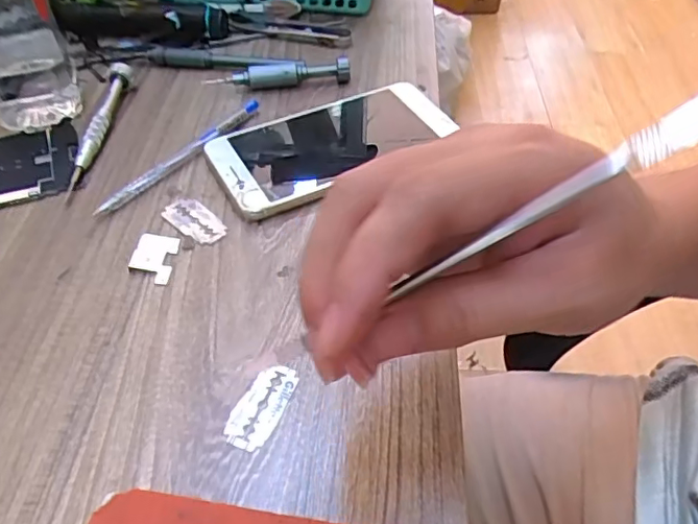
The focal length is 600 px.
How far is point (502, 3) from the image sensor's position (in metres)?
2.030

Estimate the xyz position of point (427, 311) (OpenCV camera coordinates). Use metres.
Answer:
(0.025, 0.016, 0.190)

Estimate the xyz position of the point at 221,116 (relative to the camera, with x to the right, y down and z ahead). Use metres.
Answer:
(-0.085, -0.097, 0.402)

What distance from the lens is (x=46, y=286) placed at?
31.4cm

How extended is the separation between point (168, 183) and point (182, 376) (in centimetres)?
14.0

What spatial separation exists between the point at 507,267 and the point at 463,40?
153.8 cm

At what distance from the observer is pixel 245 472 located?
0.812 ft

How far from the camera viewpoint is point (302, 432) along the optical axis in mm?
258

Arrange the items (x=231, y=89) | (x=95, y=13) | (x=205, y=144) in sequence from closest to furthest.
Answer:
(x=205, y=144) < (x=231, y=89) < (x=95, y=13)

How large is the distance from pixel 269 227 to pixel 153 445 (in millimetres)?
136

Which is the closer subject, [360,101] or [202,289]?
[202,289]

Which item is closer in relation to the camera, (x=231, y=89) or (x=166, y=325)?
(x=166, y=325)

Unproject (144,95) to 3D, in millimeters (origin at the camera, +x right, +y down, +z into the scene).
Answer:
(-149, -122, 438)

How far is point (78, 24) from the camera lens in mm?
495

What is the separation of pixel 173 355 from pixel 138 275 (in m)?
0.057

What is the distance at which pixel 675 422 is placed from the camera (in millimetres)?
391

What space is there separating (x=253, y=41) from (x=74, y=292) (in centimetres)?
27.5

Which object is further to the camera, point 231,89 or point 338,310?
point 231,89

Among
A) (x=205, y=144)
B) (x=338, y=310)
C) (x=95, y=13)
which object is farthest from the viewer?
(x=95, y=13)

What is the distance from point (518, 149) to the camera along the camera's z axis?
0.188 m

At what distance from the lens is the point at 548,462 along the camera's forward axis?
1.291 ft

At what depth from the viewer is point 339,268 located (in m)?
0.174

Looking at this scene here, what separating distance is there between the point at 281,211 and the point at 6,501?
7.50 inches
